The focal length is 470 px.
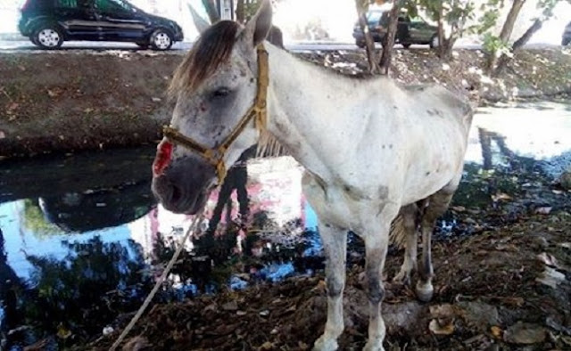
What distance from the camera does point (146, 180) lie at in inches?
314

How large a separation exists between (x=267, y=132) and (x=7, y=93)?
929 cm

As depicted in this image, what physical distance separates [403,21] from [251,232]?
15.1 m

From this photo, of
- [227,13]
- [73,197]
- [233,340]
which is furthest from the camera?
[227,13]

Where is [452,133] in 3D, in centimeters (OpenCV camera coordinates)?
(127, -32, 355)

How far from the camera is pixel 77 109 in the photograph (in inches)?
390

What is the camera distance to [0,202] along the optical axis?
692 cm

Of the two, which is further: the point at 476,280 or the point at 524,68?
the point at 524,68

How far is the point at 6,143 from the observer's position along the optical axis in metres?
8.88

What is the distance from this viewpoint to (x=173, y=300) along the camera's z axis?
14.8ft

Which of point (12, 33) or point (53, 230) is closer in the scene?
point (53, 230)

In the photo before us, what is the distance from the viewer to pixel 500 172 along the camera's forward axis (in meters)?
8.41

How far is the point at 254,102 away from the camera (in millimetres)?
2121

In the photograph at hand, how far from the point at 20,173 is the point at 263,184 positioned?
4.23 metres

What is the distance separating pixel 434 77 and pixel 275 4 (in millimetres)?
7224

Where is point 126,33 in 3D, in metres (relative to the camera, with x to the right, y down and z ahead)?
(-4.52, -4.04, 13.26)

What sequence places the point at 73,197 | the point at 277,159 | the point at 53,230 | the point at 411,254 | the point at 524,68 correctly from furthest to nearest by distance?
the point at 524,68 → the point at 277,159 → the point at 73,197 → the point at 53,230 → the point at 411,254

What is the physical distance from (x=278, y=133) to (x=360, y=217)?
726 millimetres

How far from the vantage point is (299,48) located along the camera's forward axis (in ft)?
53.3

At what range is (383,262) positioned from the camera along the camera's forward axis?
2932mm

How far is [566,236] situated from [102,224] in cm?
564

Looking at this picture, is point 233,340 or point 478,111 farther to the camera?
point 478,111

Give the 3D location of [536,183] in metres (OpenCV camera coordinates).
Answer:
(4.09, 0.14, 7.61)
